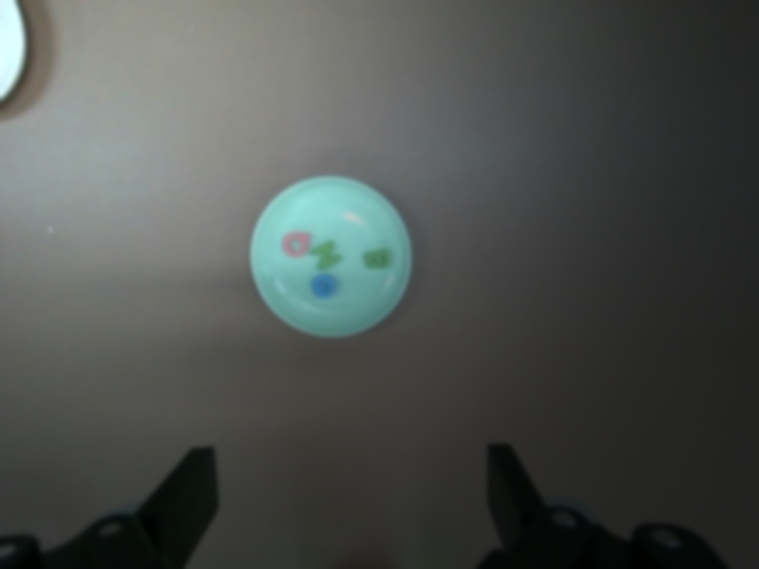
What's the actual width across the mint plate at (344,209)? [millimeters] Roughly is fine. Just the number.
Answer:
198
